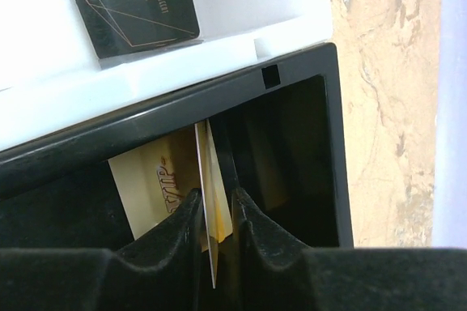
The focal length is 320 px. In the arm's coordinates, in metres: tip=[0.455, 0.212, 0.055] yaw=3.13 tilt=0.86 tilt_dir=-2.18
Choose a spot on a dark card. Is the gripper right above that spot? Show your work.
Dark card: at (136, 7)
Where the gripper would land: (181, 175)
Error right in the picture ≈ -0.023 m
Error up in the picture ≈ 0.085 m
Picture right, in the arm's axes = (cos(yaw), sin(yaw)) = (cos(3.13), sin(3.13)) = (-1.000, 0.012)
Picture up, in the arm's axes = (-sin(yaw), cos(yaw)) = (-0.012, -1.000)
Move = error right × picture right + error up × picture up = -0.023 × (-1.000, 0.012) + 0.085 × (-0.012, -1.000) = (0.022, -0.085) m
Target = tip + move = (0.455, 0.212) + (0.022, -0.085) = (0.477, 0.127) m
Length of the move = √(0.022² + (-0.085)²) = 0.088 m
Lined up (within 0.02 m)? 0.088 ≥ 0.02, so no
